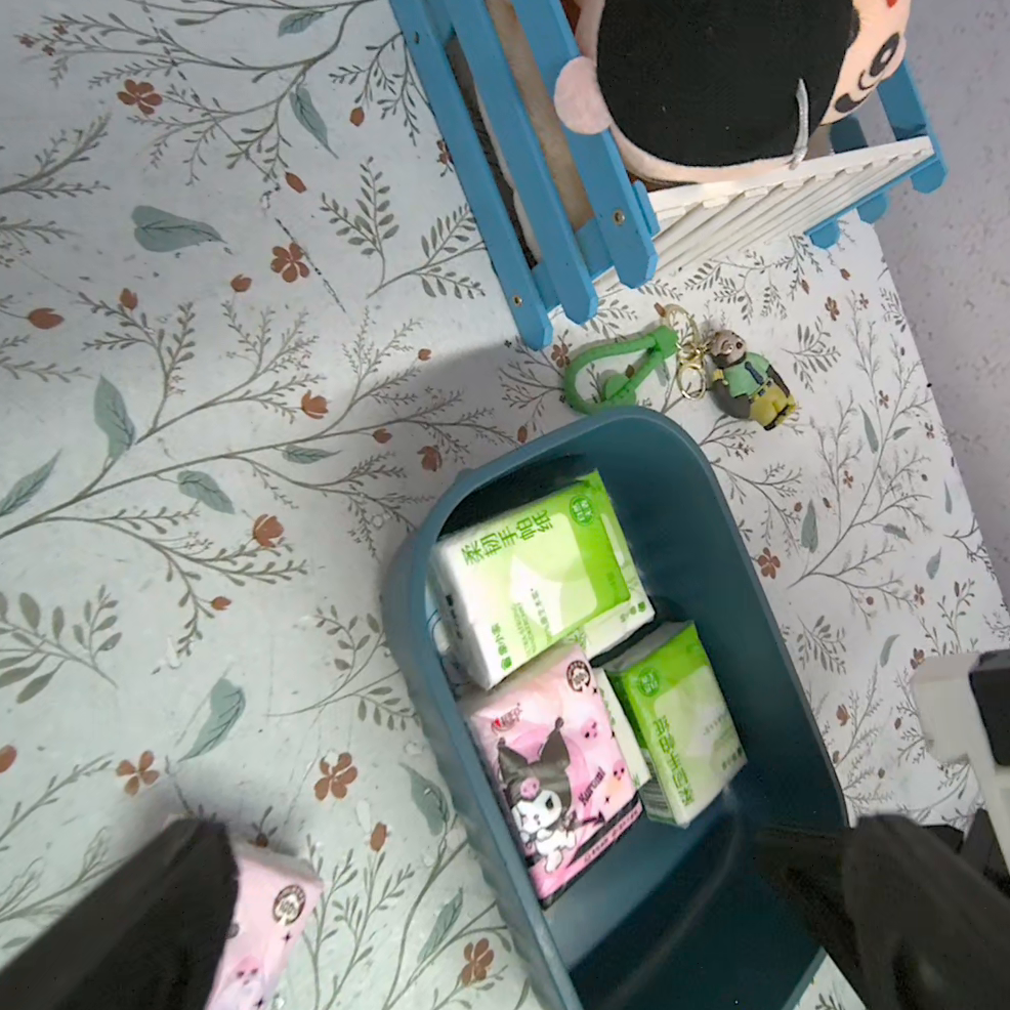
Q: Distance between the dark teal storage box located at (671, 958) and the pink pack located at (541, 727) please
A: 5.8 inches
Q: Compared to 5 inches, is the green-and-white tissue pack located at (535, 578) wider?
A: no
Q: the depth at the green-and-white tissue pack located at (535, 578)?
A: 10.7 inches
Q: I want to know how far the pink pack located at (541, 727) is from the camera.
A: 10.3 inches
